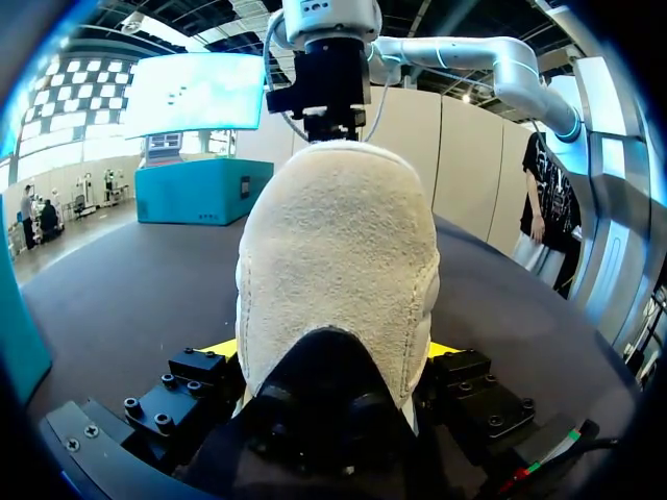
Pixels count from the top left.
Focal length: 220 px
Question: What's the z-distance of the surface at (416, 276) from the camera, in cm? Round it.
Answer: About 8 centimetres.

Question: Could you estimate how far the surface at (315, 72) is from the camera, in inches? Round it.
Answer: About 7 inches.

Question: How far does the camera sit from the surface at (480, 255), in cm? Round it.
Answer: About 38 centimetres.

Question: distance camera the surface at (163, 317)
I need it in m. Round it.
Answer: About 0.15 metres.

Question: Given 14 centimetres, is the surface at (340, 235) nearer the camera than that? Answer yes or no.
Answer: Yes.

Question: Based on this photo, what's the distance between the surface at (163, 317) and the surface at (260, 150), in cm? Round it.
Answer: About 267 centimetres.

